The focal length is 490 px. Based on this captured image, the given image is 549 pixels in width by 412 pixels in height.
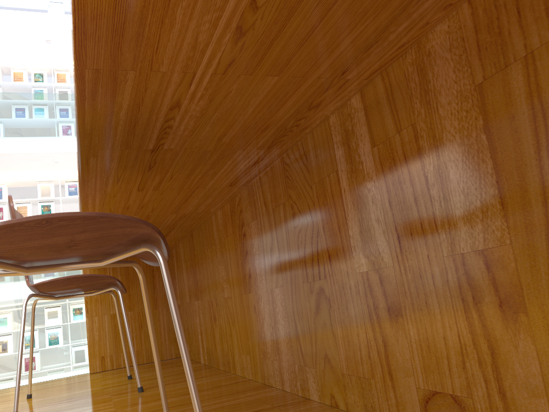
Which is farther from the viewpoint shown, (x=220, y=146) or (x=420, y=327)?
(x=220, y=146)

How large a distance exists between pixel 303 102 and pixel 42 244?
0.47 metres

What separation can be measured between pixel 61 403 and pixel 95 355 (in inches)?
32.5

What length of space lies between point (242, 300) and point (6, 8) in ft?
39.5

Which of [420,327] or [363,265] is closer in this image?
[420,327]

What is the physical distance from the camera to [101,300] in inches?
95.4

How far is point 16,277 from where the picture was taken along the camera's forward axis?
2349 mm

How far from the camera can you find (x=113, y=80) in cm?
67

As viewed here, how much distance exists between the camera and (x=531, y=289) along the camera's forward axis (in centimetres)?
54

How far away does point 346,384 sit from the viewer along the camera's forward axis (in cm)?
94

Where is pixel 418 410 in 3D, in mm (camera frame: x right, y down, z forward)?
(219, 309, 737)

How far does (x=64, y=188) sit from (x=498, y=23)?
1081cm

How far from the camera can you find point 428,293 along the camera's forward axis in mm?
699

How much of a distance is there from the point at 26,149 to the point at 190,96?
23.5 feet

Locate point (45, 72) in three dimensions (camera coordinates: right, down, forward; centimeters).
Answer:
(-403, -235, 854)

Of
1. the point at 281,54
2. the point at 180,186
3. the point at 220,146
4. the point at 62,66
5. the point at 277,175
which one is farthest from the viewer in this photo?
the point at 62,66

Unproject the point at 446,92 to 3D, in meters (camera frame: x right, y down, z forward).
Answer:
(0.23, -0.15, 0.64)

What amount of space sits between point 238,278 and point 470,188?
102 cm

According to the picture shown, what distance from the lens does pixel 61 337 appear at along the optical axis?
93.4 inches

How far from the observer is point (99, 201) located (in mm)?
1326

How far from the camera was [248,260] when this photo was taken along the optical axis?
4.70 feet

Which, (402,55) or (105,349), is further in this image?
(105,349)

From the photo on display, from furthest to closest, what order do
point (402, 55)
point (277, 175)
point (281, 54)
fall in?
point (277, 175)
point (402, 55)
point (281, 54)
